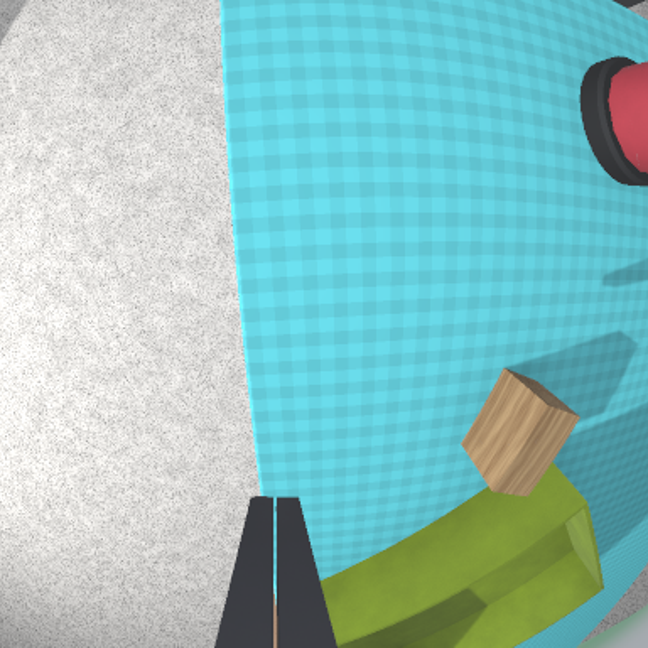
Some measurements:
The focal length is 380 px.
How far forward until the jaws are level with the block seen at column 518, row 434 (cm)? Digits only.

6.2

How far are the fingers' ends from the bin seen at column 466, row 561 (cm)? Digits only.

19.3

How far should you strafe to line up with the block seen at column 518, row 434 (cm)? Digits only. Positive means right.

+13.7

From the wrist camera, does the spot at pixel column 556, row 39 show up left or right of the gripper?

right

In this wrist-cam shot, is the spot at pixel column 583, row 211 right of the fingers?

Yes.

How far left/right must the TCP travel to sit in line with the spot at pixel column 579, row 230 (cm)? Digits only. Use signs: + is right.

+19.4

